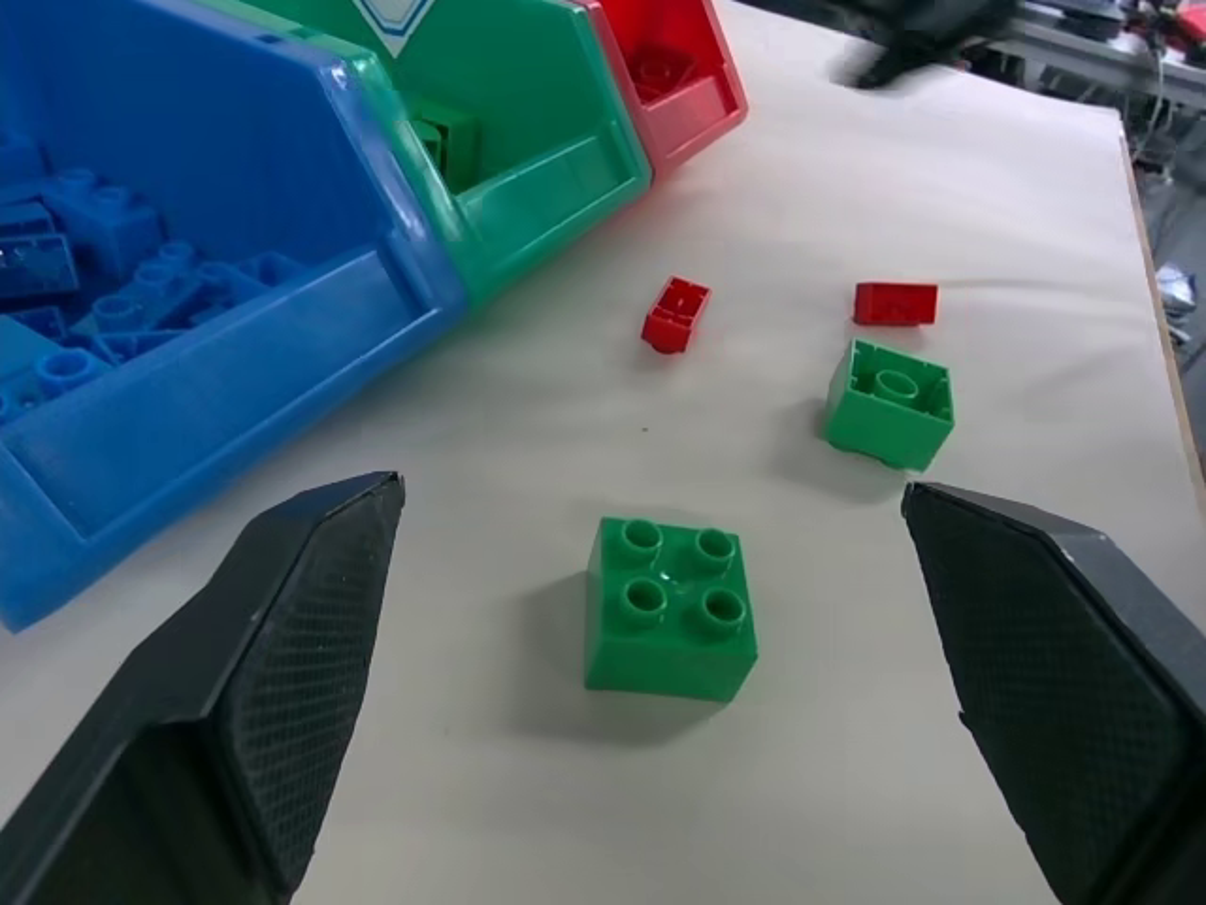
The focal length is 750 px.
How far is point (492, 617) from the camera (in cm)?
16.7
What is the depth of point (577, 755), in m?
0.15
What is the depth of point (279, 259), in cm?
19.8
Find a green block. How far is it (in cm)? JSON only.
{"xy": [668, 598], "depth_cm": 15.3}
